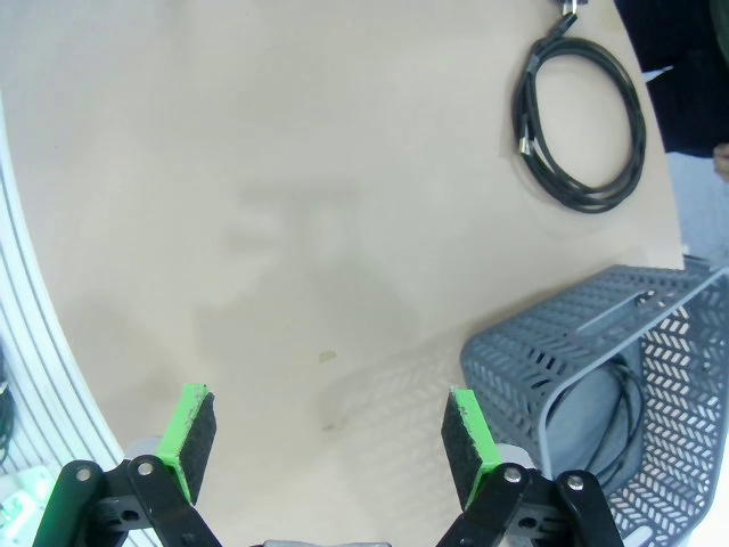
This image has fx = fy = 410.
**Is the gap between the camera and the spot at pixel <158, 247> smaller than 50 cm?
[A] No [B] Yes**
B

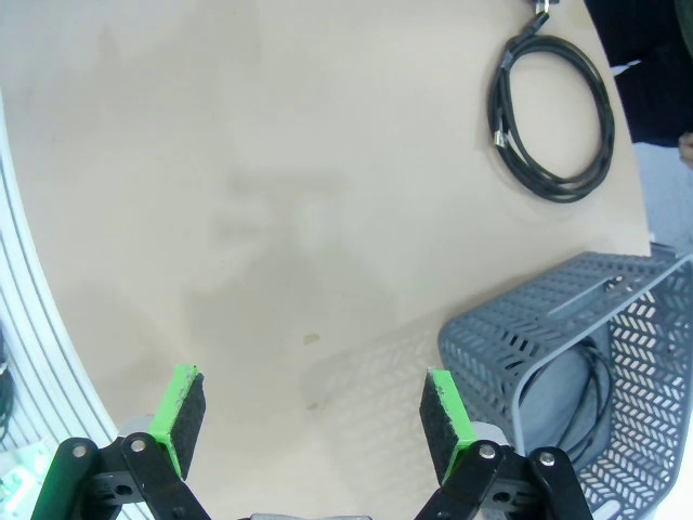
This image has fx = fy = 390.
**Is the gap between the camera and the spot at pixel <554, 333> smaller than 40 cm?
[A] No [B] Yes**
B

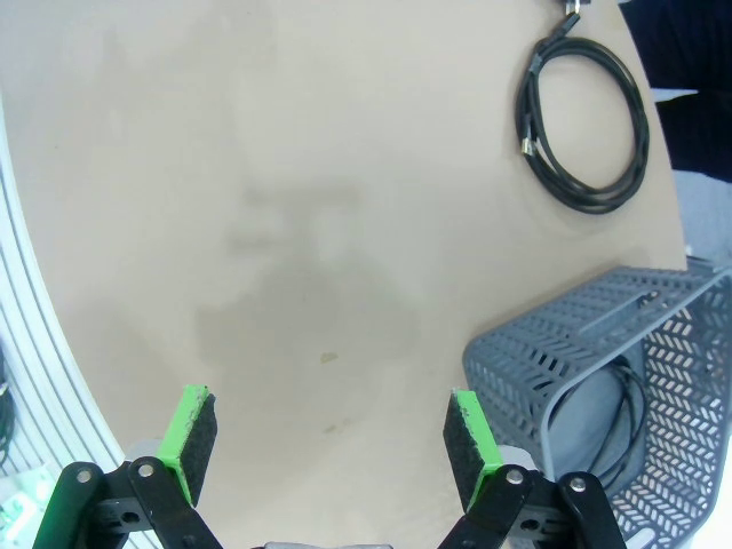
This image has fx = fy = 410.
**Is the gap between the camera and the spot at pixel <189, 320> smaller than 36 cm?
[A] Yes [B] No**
A

